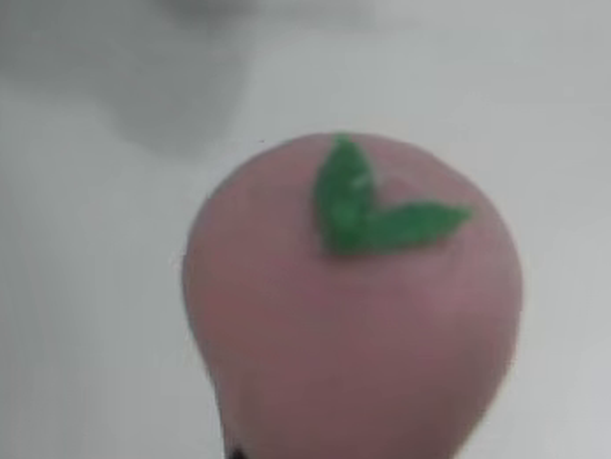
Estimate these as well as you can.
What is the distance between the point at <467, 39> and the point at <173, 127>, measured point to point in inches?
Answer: 4.1 in
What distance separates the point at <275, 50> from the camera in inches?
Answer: 11.9 in
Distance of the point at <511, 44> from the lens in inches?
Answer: 11.6 in
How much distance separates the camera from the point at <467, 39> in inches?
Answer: 11.6 in
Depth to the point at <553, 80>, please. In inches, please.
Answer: 11.6 in
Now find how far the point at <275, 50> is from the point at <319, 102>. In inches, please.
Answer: 0.9 in
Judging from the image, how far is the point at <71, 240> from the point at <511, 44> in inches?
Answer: 6.4 in
